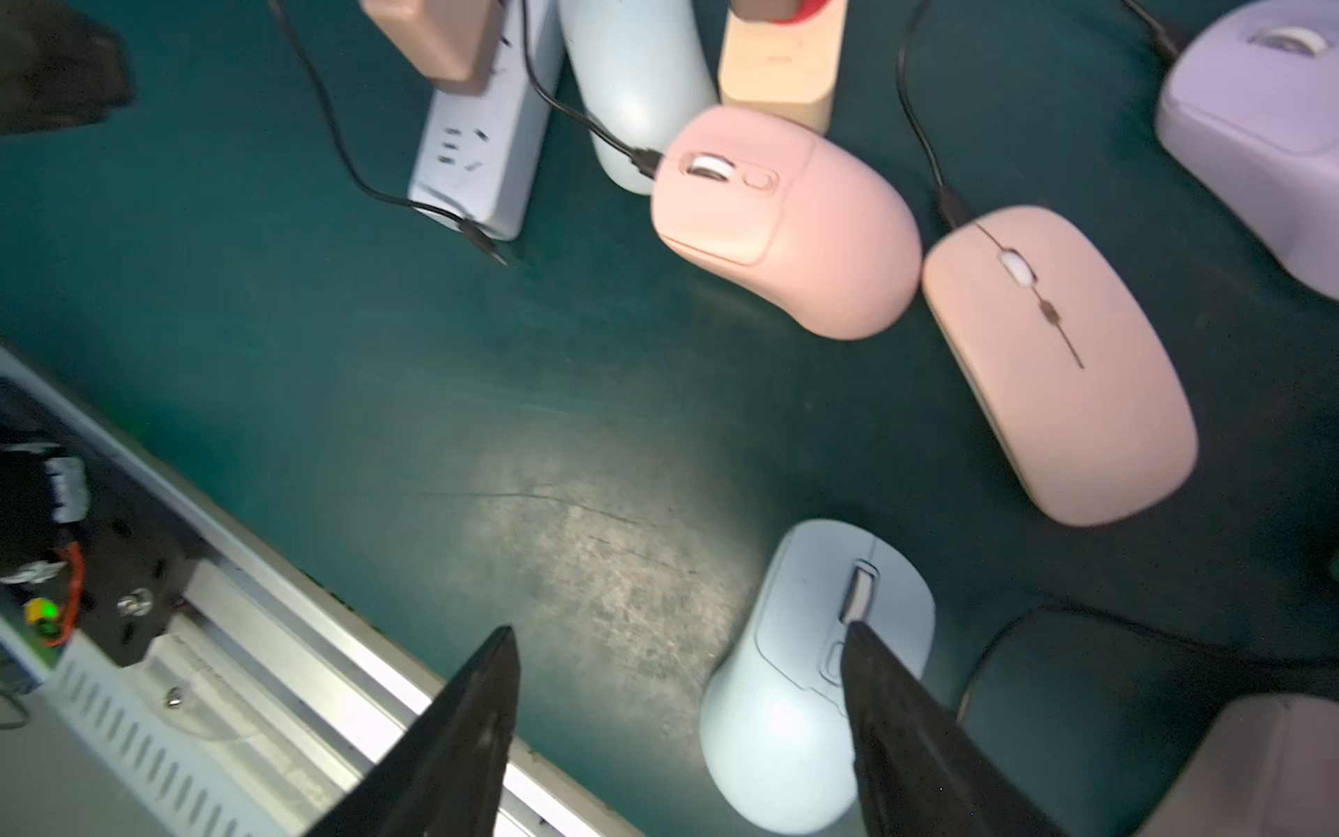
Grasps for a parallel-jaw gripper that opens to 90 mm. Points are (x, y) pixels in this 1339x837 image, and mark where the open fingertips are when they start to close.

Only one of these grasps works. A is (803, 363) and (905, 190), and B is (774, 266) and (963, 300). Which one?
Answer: A

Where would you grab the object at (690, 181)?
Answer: [[817, 365], [914, 199]]

